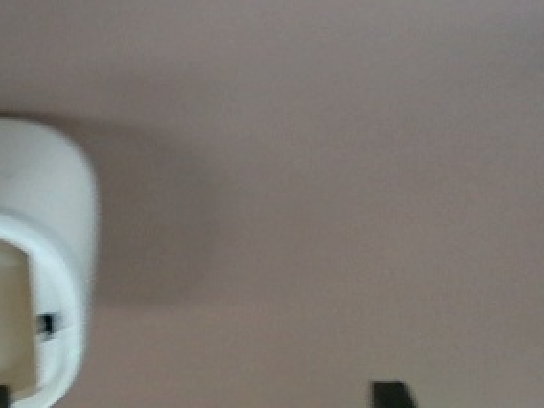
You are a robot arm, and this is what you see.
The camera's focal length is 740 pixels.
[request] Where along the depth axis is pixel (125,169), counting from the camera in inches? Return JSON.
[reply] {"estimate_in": 19.1}
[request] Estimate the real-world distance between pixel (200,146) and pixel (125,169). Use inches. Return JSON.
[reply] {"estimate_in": 2.0}
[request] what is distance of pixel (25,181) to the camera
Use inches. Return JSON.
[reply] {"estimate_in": 15.2}
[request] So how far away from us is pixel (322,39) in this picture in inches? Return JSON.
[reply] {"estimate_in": 17.8}
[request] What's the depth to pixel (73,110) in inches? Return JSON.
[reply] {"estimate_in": 18.1}
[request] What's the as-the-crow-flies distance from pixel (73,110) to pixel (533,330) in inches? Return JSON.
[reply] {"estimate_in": 15.1}
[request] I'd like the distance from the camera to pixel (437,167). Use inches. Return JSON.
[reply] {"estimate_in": 19.9}
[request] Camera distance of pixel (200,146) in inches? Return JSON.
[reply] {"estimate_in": 18.9}
